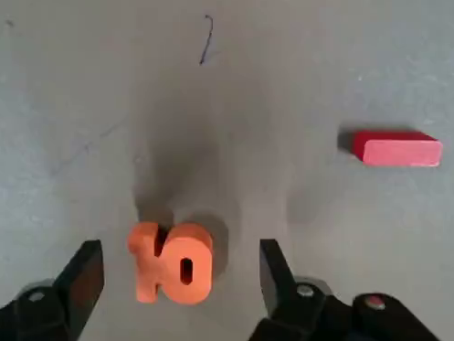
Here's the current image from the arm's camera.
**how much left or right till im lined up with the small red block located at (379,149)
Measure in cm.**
8.2 cm right to line up with the small red block located at (379,149).

